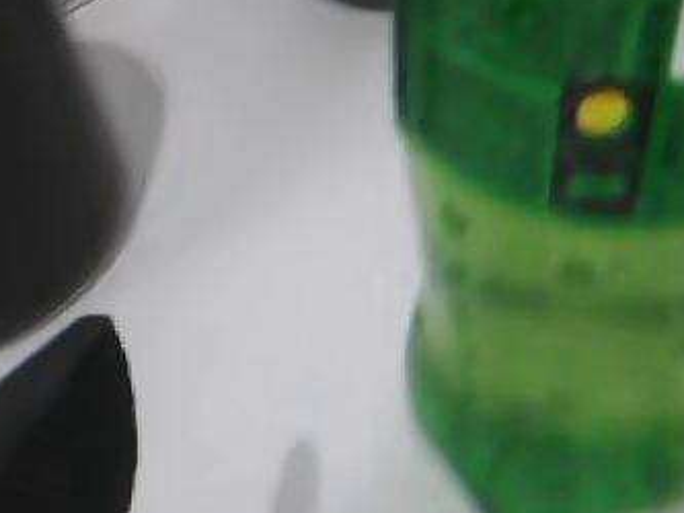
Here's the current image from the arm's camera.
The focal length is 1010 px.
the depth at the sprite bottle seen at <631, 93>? 10.7 cm
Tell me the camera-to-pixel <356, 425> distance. 19.9 cm
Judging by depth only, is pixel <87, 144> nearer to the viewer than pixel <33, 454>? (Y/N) N
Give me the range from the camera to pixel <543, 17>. 10.4 cm
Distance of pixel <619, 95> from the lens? 10.7 cm
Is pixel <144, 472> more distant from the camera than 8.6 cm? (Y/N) Y
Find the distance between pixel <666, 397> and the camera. 15.5 cm
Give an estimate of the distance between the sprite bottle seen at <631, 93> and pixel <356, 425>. 10.9 cm
